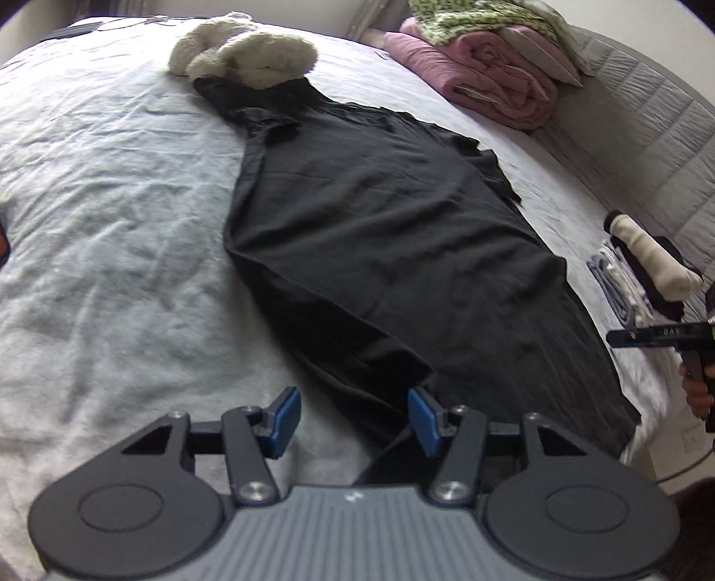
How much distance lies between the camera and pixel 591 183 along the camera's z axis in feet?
2.811

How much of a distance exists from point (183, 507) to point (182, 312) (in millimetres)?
153

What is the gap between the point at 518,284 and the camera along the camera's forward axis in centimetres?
33.0

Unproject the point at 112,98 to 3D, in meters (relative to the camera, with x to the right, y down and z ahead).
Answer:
(-0.337, -0.303, 0.299)

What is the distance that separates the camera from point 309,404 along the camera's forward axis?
0.593ft

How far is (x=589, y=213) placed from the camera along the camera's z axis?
69.8 cm

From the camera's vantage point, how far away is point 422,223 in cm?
33.0

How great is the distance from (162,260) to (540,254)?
1.398ft

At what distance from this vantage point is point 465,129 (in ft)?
2.228

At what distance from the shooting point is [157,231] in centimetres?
20.7

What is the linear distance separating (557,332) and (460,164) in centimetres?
32.3

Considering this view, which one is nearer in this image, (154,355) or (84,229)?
(154,355)

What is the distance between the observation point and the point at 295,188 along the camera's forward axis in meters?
0.287

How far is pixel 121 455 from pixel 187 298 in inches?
5.56

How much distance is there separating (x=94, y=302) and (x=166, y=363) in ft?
0.218

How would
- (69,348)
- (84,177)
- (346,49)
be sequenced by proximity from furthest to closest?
1. (346,49)
2. (84,177)
3. (69,348)

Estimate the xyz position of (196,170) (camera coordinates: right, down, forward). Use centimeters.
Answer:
(-14.2, -13.1, 26.0)

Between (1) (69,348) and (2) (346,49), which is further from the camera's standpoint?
(2) (346,49)

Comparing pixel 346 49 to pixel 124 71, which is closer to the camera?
pixel 124 71

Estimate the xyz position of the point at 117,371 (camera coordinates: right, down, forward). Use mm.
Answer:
(-127, 30, 145)

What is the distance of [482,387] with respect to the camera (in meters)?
0.227

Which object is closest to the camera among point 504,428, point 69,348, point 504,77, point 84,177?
point 504,428

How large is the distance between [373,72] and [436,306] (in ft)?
2.881
